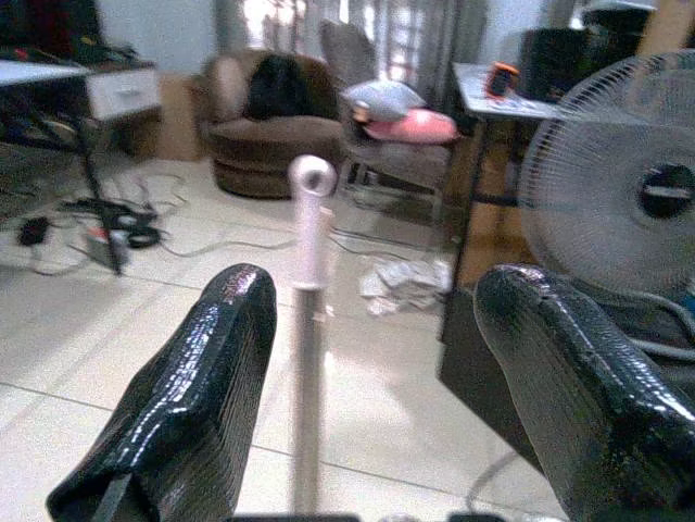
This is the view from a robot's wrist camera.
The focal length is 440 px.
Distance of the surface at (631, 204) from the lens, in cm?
79.7 cm
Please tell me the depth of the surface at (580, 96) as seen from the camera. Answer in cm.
77.4 cm
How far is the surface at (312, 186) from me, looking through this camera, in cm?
32.5 cm
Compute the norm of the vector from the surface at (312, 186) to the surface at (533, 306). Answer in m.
0.260 m
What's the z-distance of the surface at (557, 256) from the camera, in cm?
86.3 cm
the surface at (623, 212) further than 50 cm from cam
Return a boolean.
true
